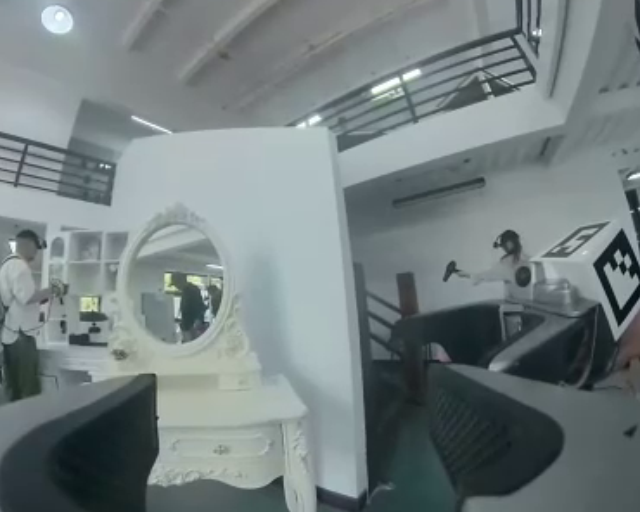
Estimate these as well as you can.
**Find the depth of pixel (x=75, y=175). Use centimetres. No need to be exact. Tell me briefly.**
The camera sees pixel (x=75, y=175) at a depth of 289 centimetres.

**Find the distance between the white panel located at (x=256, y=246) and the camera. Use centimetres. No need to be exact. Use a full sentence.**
The distance between the lens and the white panel located at (x=256, y=246) is 155 centimetres.

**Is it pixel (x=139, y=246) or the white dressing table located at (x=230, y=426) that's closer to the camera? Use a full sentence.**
Of pixel (x=139, y=246) and the white dressing table located at (x=230, y=426), the one in front from the camera's view is the white dressing table located at (x=230, y=426).

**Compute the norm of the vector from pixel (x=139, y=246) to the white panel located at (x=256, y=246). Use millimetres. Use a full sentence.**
From pixel (x=139, y=246) to the white panel located at (x=256, y=246) it is 673 millimetres.

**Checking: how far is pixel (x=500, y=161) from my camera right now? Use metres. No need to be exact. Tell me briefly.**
Pixel (x=500, y=161) is at a depth of 2.67 metres.

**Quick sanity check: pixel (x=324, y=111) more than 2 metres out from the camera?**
Yes

